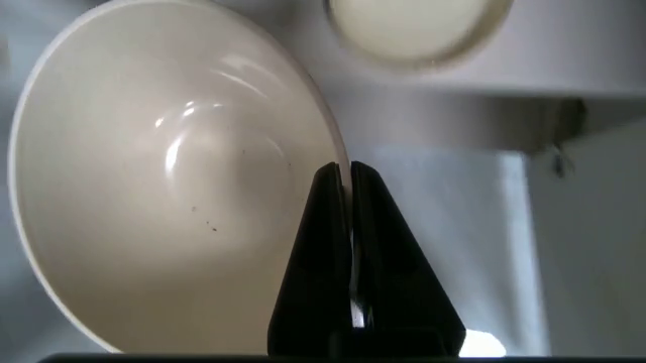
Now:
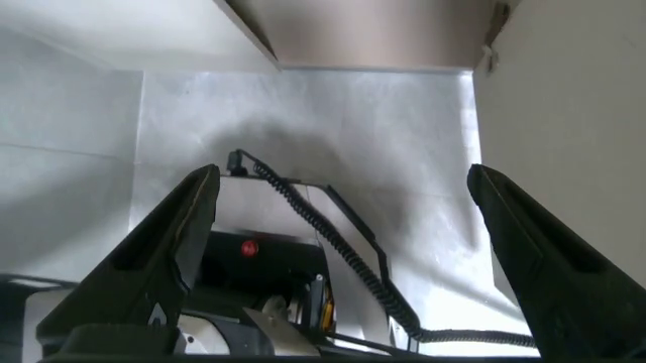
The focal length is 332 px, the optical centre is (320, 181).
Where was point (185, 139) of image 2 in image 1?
hidden
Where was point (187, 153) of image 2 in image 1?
hidden
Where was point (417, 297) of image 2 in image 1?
out of view
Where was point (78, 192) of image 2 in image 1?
hidden
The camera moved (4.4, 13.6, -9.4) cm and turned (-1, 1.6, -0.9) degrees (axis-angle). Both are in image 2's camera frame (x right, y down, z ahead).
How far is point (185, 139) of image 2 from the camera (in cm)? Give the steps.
Same point in image 1: hidden, so can't triangulate
Estimated depth ≈ 85.3 cm
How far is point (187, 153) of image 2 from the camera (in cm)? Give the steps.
Same point in image 1: hidden, so can't triangulate
Estimated depth ≈ 85.4 cm
